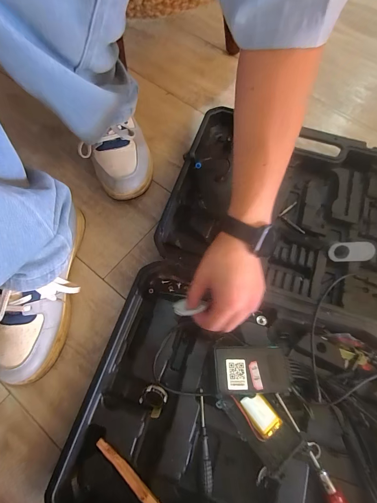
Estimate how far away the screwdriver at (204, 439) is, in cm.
34.5
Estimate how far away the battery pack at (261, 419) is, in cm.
34.4
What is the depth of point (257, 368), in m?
0.343
